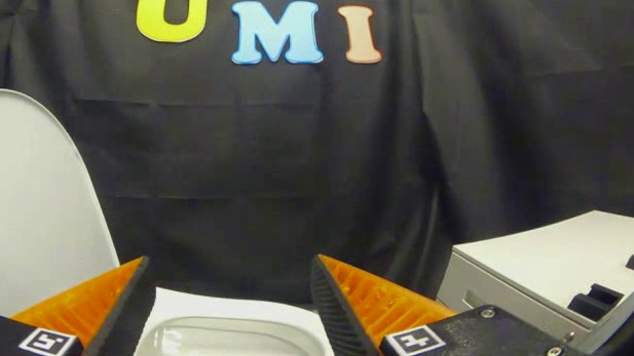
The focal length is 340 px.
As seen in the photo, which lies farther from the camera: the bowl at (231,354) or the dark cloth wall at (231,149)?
The dark cloth wall
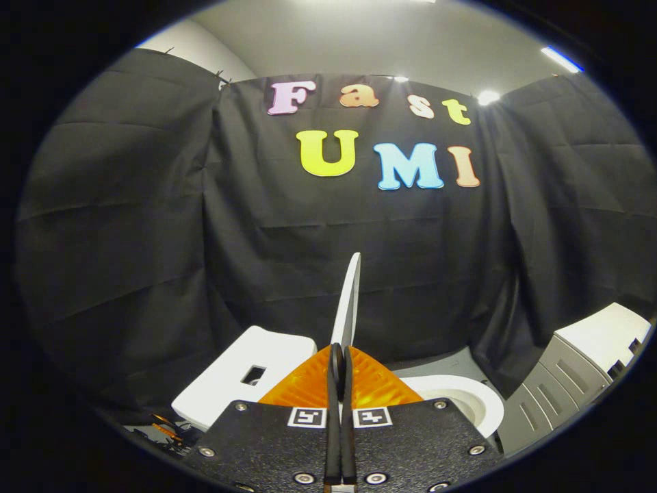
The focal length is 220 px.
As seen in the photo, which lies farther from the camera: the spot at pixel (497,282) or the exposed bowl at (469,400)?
The spot at pixel (497,282)
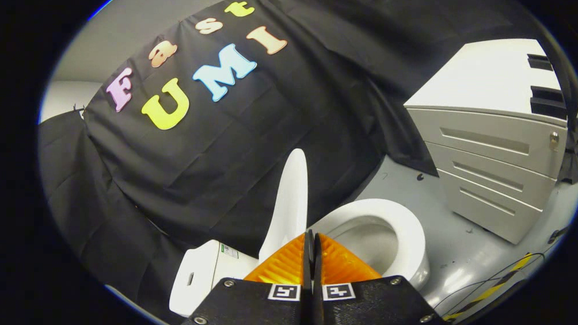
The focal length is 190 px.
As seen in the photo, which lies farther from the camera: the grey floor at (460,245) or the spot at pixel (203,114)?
The spot at pixel (203,114)
